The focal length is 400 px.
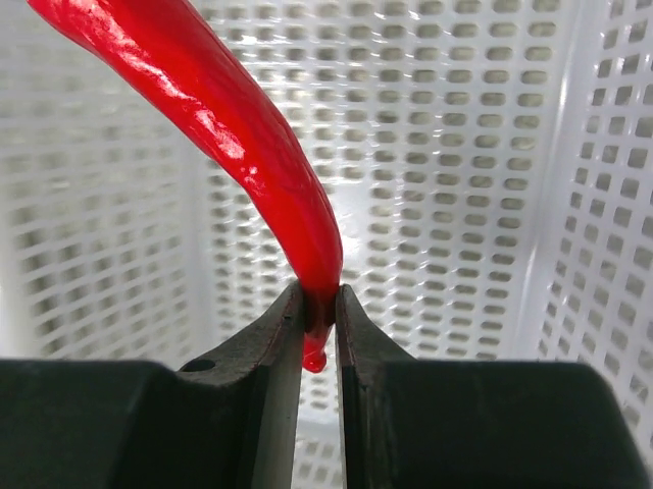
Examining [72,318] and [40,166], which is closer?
[40,166]

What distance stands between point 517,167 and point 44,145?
20.9 cm

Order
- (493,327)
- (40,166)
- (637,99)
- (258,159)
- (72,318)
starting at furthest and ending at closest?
(493,327) → (72,318) → (40,166) → (637,99) → (258,159)

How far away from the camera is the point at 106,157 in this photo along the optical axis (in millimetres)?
189

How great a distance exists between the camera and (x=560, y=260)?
183 millimetres

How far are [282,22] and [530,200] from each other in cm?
14.9

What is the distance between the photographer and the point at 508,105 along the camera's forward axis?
18.2 centimetres

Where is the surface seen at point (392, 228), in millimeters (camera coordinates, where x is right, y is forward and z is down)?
(31, 213, -7)

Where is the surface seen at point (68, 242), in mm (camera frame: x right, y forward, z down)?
(-120, 180, 0)

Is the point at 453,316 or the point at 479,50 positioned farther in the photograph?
the point at 453,316

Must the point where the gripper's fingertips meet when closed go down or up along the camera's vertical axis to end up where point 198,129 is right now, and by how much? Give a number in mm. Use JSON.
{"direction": "up", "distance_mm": 48}

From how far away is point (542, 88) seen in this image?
176mm

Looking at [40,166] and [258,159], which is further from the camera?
[40,166]

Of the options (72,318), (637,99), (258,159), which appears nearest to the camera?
(258,159)

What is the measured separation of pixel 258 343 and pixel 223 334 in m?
0.190

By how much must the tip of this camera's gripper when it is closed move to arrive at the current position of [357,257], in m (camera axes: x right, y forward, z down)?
(0.018, 0.074, -0.010)

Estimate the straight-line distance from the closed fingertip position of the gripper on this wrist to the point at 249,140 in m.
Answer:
0.065

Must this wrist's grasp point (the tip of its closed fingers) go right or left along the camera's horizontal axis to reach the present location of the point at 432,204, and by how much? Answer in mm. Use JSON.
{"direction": "right", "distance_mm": 55}

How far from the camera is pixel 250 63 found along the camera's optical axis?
8.14 inches

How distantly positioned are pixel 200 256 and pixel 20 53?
13.1cm

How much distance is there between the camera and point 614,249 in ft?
0.484

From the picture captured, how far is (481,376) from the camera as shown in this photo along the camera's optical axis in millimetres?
33

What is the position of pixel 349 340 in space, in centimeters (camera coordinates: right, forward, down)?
(0.3, 9.0, 2.2)

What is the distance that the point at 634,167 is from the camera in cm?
13.8

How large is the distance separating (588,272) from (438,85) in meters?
0.105

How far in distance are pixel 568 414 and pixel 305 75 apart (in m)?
0.199

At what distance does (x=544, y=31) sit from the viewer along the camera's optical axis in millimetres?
170
